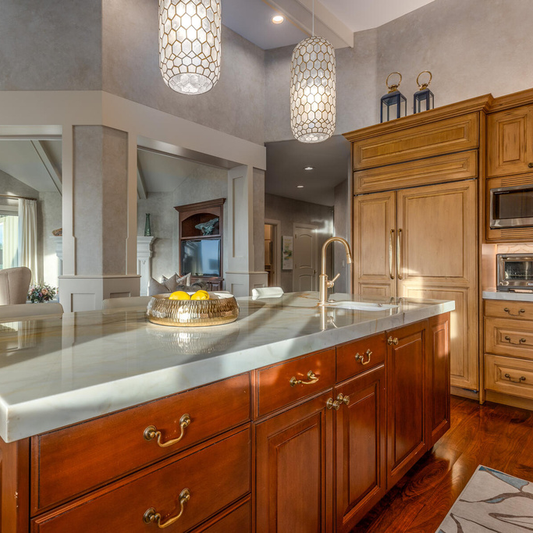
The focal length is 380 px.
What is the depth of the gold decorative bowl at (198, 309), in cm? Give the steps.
Endpoints: (146, 312), (238, 307)
True size ≈ 30.8 cm
Apparent size = √((238 - 146)² + (312 - 307)²) = 92 px
Distance from the camera = focal length × true size / apparent size = 380 × 30.8 / 92 = 127.2 cm
